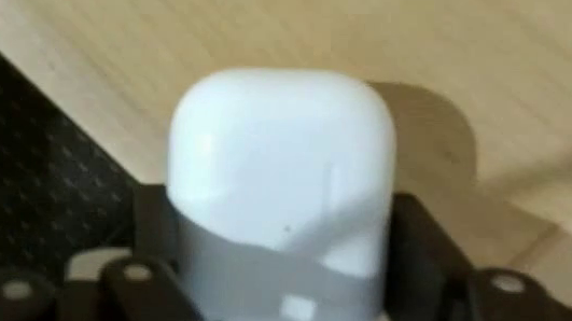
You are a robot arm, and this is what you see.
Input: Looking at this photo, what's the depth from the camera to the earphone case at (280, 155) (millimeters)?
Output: 151 mm
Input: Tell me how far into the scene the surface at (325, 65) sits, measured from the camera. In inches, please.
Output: 7.6 in
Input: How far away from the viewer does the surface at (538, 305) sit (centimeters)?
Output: 13.0 cm
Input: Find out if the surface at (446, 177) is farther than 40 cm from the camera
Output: nope
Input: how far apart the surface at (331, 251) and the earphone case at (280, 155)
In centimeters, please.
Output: 2.1 cm
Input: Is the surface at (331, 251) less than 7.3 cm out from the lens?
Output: nope
